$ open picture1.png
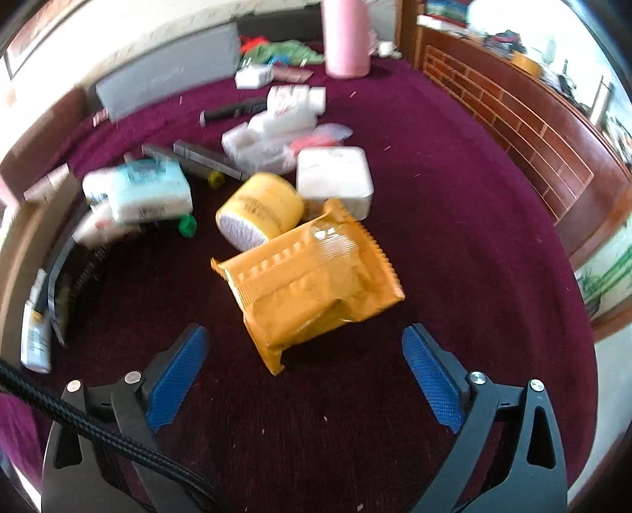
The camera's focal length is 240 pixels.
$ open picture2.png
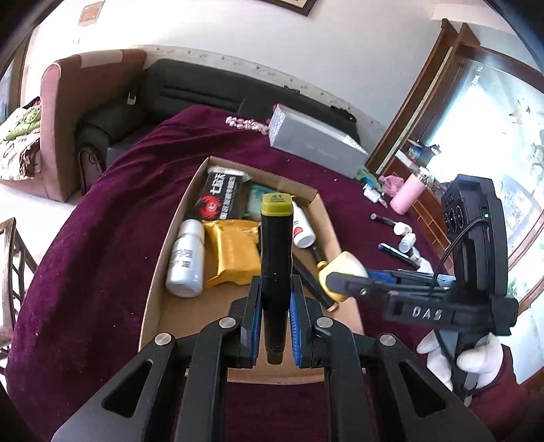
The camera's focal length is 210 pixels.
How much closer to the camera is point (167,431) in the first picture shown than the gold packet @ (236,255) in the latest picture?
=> 10.1 centimeters.
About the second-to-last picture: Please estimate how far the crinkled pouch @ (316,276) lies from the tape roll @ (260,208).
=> Around 4.3 centimeters.
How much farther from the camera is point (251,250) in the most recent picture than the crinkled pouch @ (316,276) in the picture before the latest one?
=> 10.1 centimeters.
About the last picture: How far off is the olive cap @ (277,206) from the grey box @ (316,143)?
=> Around 49.7 centimeters.
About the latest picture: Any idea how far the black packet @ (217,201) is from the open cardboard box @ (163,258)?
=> Around 9.8 centimeters.
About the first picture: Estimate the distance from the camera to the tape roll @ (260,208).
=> Around 11.8 centimeters.
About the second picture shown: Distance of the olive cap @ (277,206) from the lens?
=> Around 8.3 centimeters.
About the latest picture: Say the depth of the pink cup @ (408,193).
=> Around 55.4 centimeters.
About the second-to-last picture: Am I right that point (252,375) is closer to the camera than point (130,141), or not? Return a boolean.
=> True
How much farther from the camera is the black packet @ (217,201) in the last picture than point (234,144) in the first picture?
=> 6.3 centimeters.
